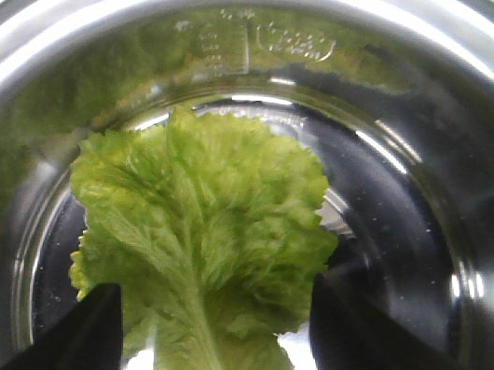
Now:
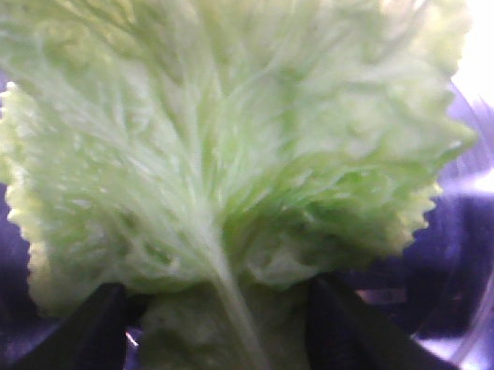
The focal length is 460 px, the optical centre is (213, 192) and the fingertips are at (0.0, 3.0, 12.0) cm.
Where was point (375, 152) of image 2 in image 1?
[284, 246]
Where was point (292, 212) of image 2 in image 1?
[247, 294]
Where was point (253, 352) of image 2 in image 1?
out of view
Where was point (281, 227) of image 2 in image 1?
[241, 304]
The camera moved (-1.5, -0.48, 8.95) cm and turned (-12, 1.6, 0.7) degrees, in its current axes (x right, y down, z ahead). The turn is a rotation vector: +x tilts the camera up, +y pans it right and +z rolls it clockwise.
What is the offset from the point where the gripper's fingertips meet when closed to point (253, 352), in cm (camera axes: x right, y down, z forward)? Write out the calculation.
Same point in image 1: out of view, so can't triangulate
Depth ≈ 11.1 cm
Right of the camera = (x − centre x) × depth ÷ focal length = (253 − 213) × 11.1 ÷ 460 = 1.0 cm
Down from the camera = (y − centre y) × depth ÷ focal length = (352 − 192) × 11.1 ÷ 460 = 3.9 cm
Offset = (right, down, depth) − fingertips = (1.0, 3.9, 11.1) − (0.0, 3.0, 12.0) = (1.0, 0.9, -0.9) cm
Would the fingertips close on that exact spot? yes
